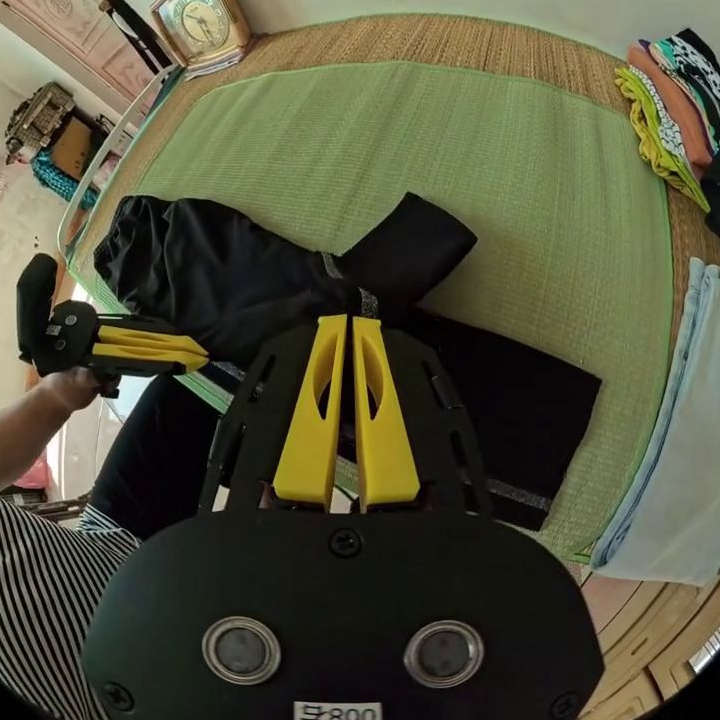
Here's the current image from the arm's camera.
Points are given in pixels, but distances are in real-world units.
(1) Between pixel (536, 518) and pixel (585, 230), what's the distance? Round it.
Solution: About 11 inches apart.
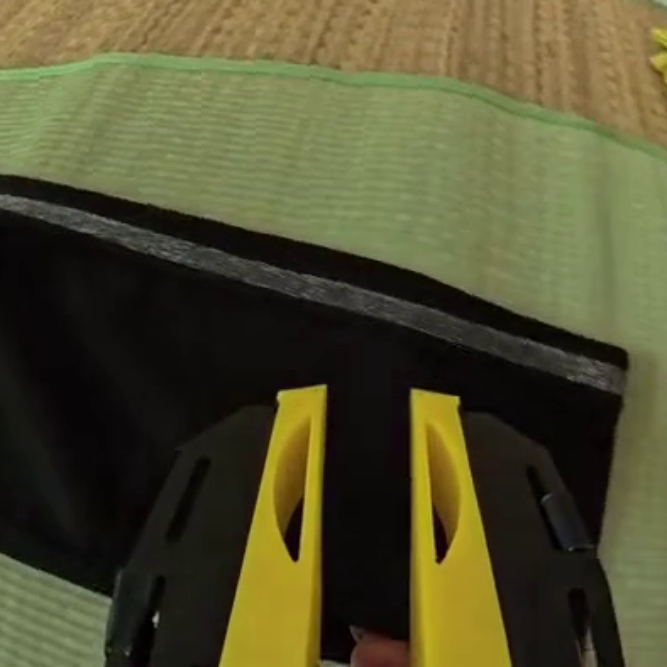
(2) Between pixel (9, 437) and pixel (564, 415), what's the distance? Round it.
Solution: About 9 inches apart.
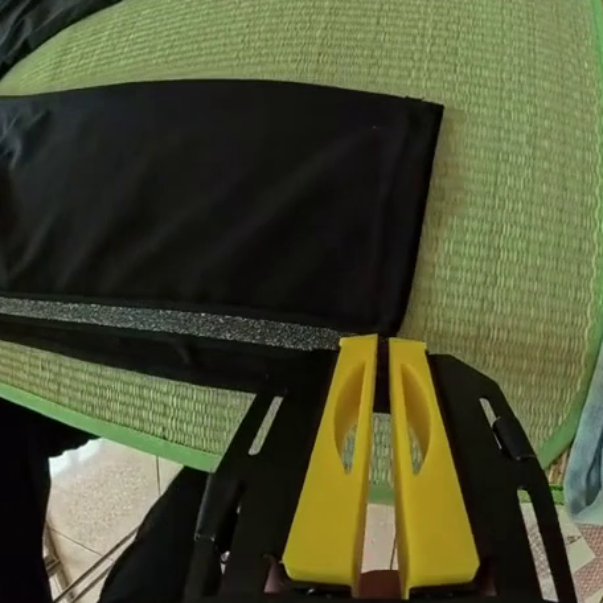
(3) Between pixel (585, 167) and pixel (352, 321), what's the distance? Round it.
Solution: About 6 inches apart.
